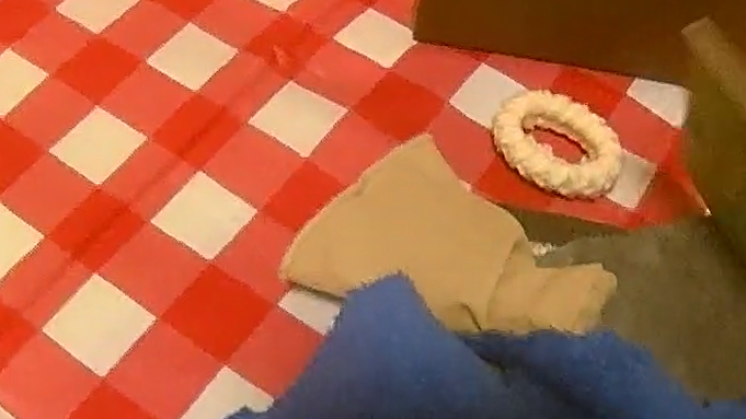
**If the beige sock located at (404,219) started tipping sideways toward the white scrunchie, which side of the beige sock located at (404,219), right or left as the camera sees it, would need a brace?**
Right.

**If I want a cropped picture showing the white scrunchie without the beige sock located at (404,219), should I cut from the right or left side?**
Left.

